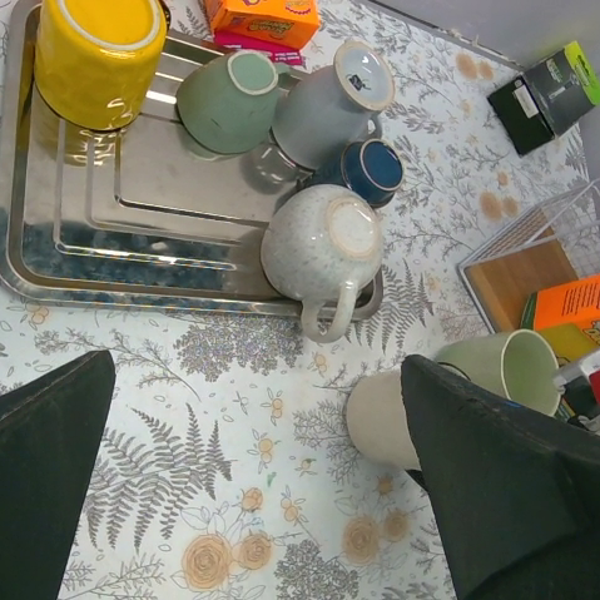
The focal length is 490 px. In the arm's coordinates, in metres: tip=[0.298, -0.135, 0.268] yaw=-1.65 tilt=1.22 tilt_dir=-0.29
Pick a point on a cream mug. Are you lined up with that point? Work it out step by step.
Cream mug: at (322, 241)
Going straight down, the gripper lands at: (94, 412)
Offset right in the picture ≈ 0.138 m
Offset up in the picture ≈ 0.127 m
Picture right, in the arm's axes = (cos(yaw), sin(yaw)) = (cos(-1.65), sin(-1.65)) = (-0.079, -0.997)
Picture up, in the arm's axes = (-sin(yaw), cos(yaw)) = (0.997, -0.079)
Move = offset right × picture right + offset up × picture up = 0.138 × (-0.079, -0.997) + 0.127 × (0.997, -0.079) = (0.116, -0.148) m
Goal = tip + move = (0.298, -0.135) + (0.116, -0.148) = (0.414, -0.283) m
Length of the move = √(0.116² + (-0.148)²) = 0.188 m
Lined up (within 0.02 m)? 0.188 ≥ 0.02, so no
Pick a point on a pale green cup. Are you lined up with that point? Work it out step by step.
Pale green cup: at (514, 363)
Going straight down, the gripper lands at: (94, 412)
Offset right in the picture ≈ 0.403 m
Offset up in the picture ≈ 0.059 m
Picture right, in the arm's axes = (cos(yaw), sin(yaw)) = (cos(-1.65), sin(-1.65)) = (-0.079, -0.997)
Picture up, in the arm's axes = (-sin(yaw), cos(yaw)) = (0.997, -0.079)
Move = offset right × picture right + offset up × picture up = 0.403 × (-0.079, -0.997) + 0.059 × (0.997, -0.079) = (0.027, -0.406) m
Goal = tip + move = (0.298, -0.135) + (0.027, -0.406) = (0.325, -0.541) m
Length of the move = √(0.027² + (-0.406)²) = 0.407 m
Lined up (within 0.02 m)? 0.407 ≥ 0.02, so no
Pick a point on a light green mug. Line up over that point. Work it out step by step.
Light green mug: at (227, 100)
Going straight down, the gripper lands at: (94, 412)
Offset right in the picture ≈ 0.070 m
Offset up in the picture ≈ 0.252 m
Picture right, in the arm's axes = (cos(yaw), sin(yaw)) = (cos(-1.65), sin(-1.65)) = (-0.079, -0.997)
Picture up, in the arm's axes = (-sin(yaw), cos(yaw)) = (0.997, -0.079)
Move = offset right × picture right + offset up × picture up = 0.070 × (-0.079, -0.997) + 0.252 × (0.997, -0.079) = (0.246, -0.090) m
Goal = tip + move = (0.298, -0.135) + (0.246, -0.090) = (0.544, -0.225) m
Length of the move = √(0.246² + (-0.090)²) = 0.262 m
Lined up before moving (within 0.02 m)? 0.262 ≥ 0.02, so no
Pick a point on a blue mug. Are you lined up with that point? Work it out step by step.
Blue mug: at (368, 168)
Going straight down, the gripper lands at: (94, 412)
Offset right in the picture ≈ 0.189 m
Offset up in the picture ≈ 0.206 m
Picture right, in the arm's axes = (cos(yaw), sin(yaw)) = (cos(-1.65), sin(-1.65)) = (-0.079, -0.997)
Picture up, in the arm's axes = (-sin(yaw), cos(yaw)) = (0.997, -0.079)
Move = offset right × picture right + offset up × picture up = 0.189 × (-0.079, -0.997) + 0.206 × (0.997, -0.079) = (0.190, -0.205) m
Goal = tip + move = (0.298, -0.135) + (0.190, -0.205) = (0.488, -0.340) m
Length of the move = √(0.190² + (-0.205)²) = 0.280 m
Lined up (within 0.02 m)? 0.280 ≥ 0.02, so no
